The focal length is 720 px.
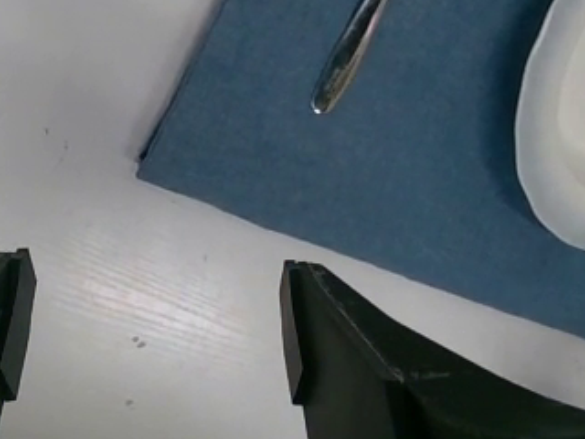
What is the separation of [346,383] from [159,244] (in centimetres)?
27.7

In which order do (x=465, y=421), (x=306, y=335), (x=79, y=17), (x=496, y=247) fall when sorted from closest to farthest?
(x=465, y=421), (x=306, y=335), (x=79, y=17), (x=496, y=247)

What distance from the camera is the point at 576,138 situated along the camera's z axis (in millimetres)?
438

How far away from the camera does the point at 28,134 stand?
316 millimetres

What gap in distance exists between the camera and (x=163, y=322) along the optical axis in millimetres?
391

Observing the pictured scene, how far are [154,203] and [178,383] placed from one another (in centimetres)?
11.6

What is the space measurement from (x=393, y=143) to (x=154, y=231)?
0.138 m

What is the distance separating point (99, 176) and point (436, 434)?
29.3 centimetres

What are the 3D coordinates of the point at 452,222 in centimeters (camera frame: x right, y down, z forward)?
(9.1, 0.1, 43.8)

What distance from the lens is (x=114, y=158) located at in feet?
1.110

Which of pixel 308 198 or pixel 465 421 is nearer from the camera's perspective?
pixel 465 421

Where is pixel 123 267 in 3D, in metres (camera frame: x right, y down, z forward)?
(-0.088, 0.025, 0.366)

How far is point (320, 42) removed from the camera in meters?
0.355

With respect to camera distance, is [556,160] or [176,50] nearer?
[176,50]

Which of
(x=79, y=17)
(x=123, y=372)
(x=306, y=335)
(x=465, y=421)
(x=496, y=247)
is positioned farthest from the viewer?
(x=496, y=247)

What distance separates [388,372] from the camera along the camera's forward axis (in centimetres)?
9.0

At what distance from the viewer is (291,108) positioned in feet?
1.195

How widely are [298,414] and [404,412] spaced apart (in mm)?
397

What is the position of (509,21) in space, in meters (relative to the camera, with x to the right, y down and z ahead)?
(0.113, -0.105, 0.396)

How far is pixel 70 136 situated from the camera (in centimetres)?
32.4

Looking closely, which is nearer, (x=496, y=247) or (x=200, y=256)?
(x=200, y=256)

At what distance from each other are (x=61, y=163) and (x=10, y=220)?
3.7 cm

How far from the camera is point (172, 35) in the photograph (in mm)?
325
